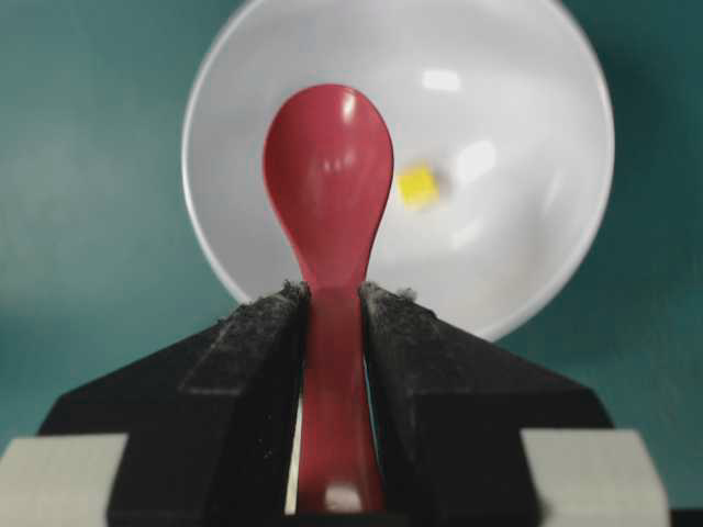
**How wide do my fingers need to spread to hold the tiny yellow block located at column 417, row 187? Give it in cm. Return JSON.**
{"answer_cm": 1.5}

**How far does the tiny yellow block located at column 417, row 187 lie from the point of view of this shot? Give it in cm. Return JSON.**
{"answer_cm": 28.7}

